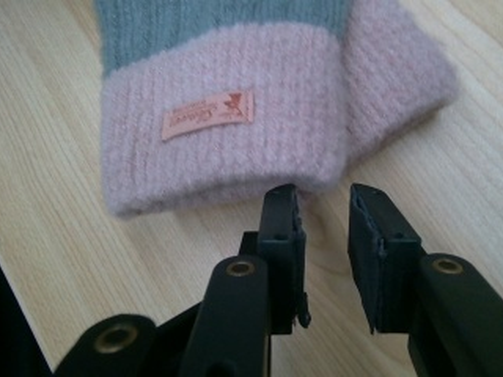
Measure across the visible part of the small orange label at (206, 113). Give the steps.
Real size ≈ 3.0 cm
Edges: (164, 122), (252, 105)
Size in the image = sqrt((252 - 164)^2 + (122 - 105)^2) = 90 px
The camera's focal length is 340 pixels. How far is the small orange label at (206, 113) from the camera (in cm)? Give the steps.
Depth = focal length * real size / size in the image = 340 * 3.0 / 90 = 11.3 cm
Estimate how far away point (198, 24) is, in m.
0.12
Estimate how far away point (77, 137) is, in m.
0.14
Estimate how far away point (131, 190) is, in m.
0.11
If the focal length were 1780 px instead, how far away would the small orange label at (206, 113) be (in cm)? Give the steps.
Depth = focal length * real size / size in the image = 1780 * 3.0 / 90 = 59.3 cm
